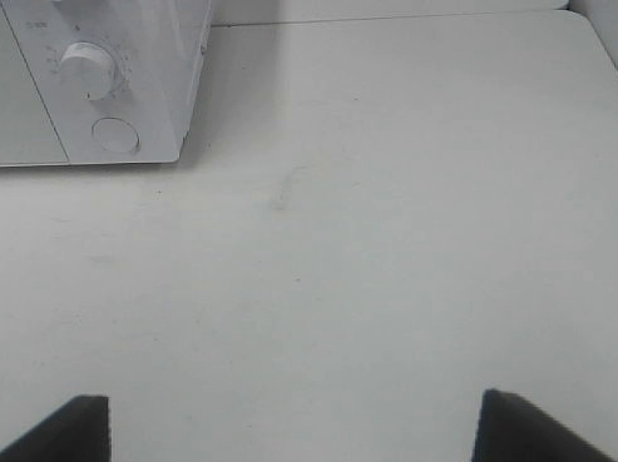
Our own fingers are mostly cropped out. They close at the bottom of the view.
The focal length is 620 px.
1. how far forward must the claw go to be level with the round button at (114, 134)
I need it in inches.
15.9
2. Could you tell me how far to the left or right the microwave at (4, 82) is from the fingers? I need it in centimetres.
left 20.3
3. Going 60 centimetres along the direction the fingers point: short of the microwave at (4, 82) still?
nope
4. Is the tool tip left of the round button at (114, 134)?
nope
